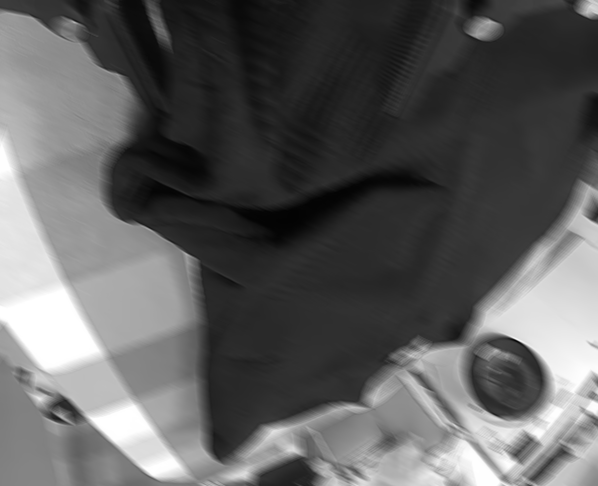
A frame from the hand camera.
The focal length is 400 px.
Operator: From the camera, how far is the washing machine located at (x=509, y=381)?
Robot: 1.77 metres
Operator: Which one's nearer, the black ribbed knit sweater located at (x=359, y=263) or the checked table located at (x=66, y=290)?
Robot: The checked table
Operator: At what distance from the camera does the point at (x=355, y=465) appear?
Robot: 1.38 metres
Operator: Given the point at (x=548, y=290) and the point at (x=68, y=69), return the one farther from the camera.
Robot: The point at (x=548, y=290)
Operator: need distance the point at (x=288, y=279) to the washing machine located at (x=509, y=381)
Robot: 2.03 metres
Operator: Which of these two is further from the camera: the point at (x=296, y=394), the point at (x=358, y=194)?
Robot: The point at (x=296, y=394)
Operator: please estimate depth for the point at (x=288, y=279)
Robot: 0.22 metres
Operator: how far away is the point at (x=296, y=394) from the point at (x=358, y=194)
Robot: 0.22 metres
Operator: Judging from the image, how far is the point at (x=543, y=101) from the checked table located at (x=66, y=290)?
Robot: 0.35 metres
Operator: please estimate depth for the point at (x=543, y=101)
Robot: 0.26 metres
